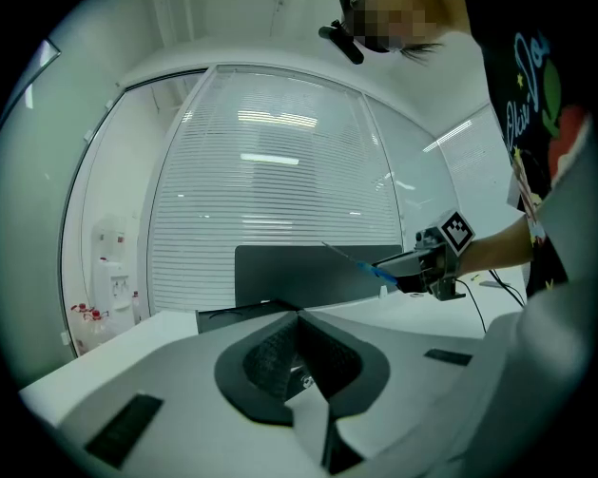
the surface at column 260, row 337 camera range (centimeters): 6.5
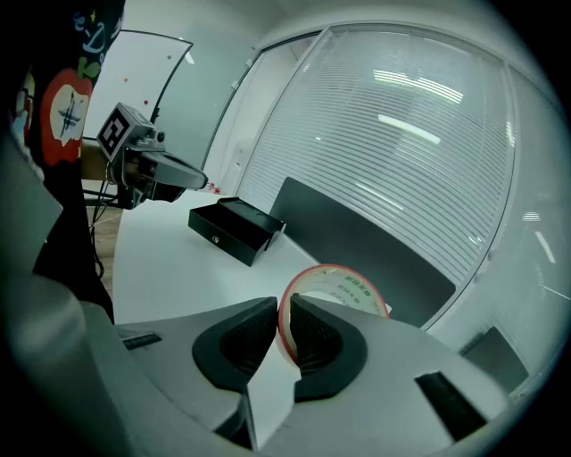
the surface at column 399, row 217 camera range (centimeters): 37.1
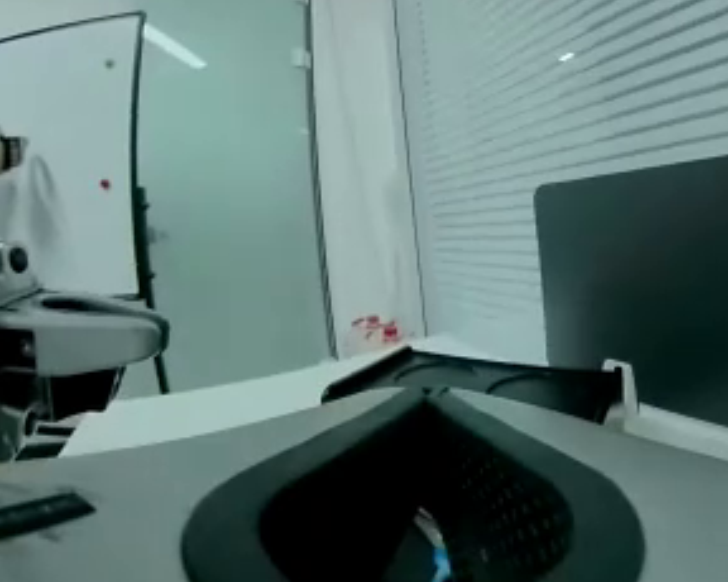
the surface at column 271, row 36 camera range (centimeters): 154.4
